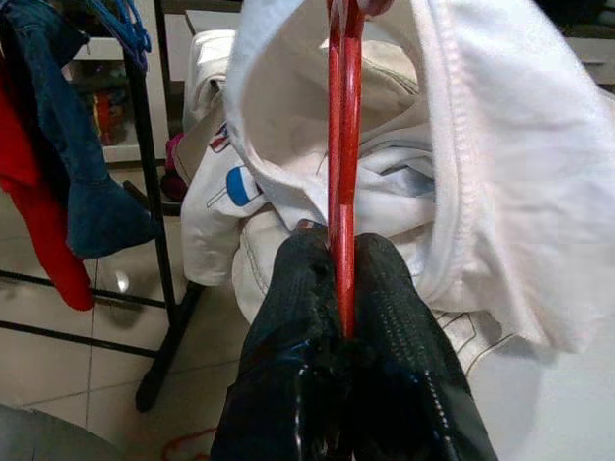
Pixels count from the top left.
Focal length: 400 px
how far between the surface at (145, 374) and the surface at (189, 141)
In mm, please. 650
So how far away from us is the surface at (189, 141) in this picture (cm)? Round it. 50
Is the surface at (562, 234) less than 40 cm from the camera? Yes.
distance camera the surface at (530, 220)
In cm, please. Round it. 16
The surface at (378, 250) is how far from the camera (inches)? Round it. 3
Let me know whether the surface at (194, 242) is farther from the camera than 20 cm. Yes.
